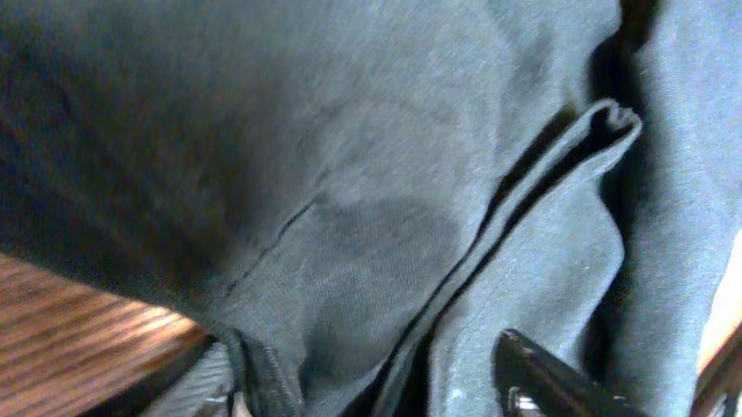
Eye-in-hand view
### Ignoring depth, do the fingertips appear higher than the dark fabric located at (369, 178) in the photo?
no

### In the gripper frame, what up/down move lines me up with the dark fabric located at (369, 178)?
up 0.040 m

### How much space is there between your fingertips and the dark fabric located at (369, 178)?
0.042 m

